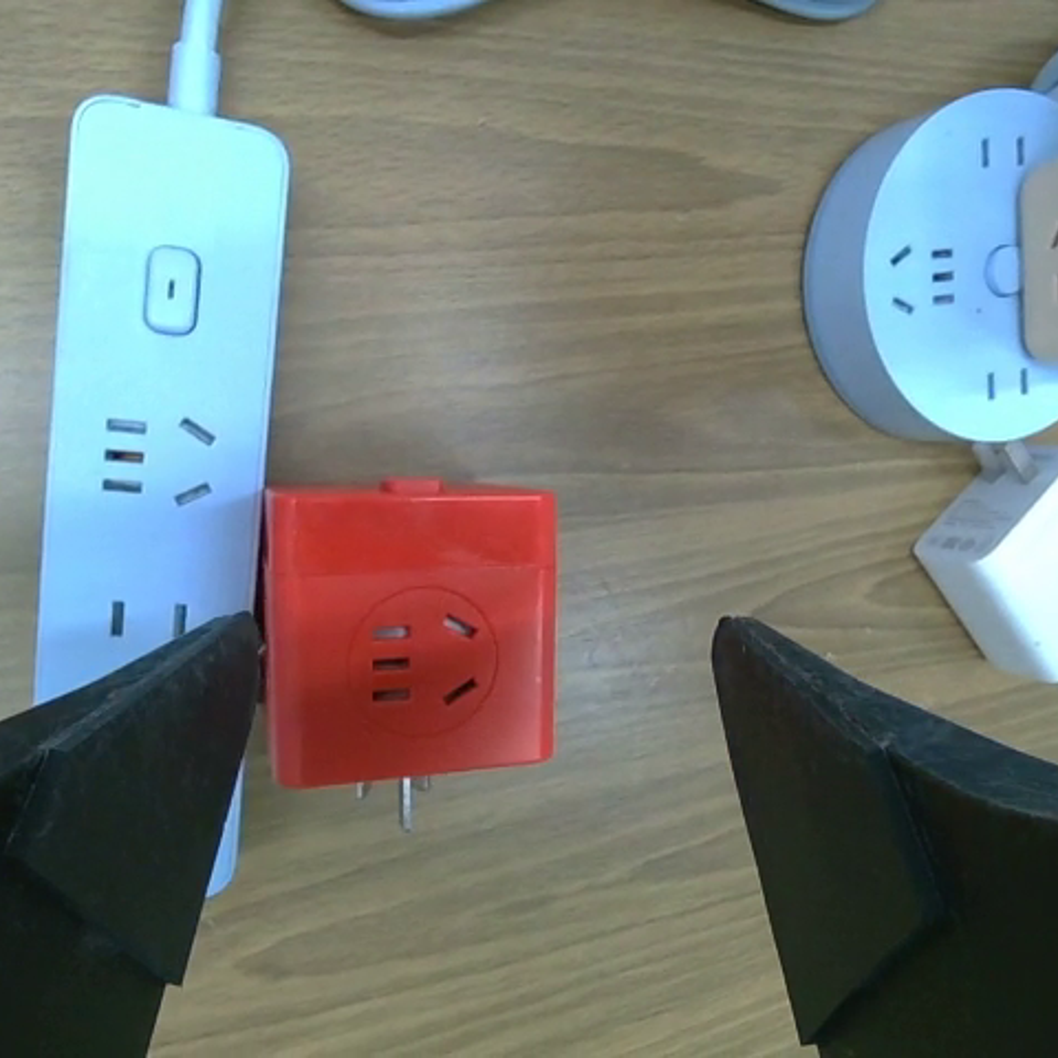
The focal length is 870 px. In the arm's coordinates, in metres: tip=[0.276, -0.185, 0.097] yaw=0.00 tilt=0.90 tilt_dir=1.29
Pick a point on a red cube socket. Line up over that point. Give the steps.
Red cube socket: pixel (408, 589)
Going straight down, the gripper lands at: (448, 617)
Gap right in the picture: about -0.008 m
Gap up in the picture: about 0.006 m
Picture right, in the arm's axes = (cos(yaw), sin(yaw)) = (cos(0.00), sin(0.00)) = (1.000, 0.000)
Picture up, in the arm's axes = (-sin(yaw), cos(yaw)) = (0.000, 1.000)
Move = gap right * picture right + gap up * picture up = -0.008 * (1.000, 0.000) + 0.006 * (0.000, 1.000) = (-0.008, 0.006) m
New position = tip + move = (0.276, -0.185) + (-0.008, 0.006) = (0.268, -0.179) m
Length of the move = sqrt((-0.008)^2 + 0.006^2) = 0.010 m
Lined up to begin with (within 0.02 m)? 0.010 < 0.02, so yes
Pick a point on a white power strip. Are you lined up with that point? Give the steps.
White power strip: pixel (177, 197)
Going straight down, the gripper lands at: (448, 617)
Gap right in the picture: about -0.050 m
Gap up in the picture: about 0.088 m
Picture right, in the arm's axes = (cos(yaw), sin(yaw)) = (cos(0.00), sin(0.00)) = (1.000, 0.000)
Picture up, in the arm's axes = (-sin(yaw), cos(yaw)) = (0.000, 1.000)
Move = gap right * picture right + gap up * picture up = -0.050 * (1.000, 0.000) + 0.088 * (0.000, 1.000) = (-0.050, 0.088) m
New position = tip + move = (0.276, -0.185) + (-0.050, 0.088) = (0.226, -0.097) m
Length of the move = sqrt((-0.050)^2 + 0.088^2) = 0.101 m
Lined up (within 0.02 m)? 0.101 >= 0.02, so no
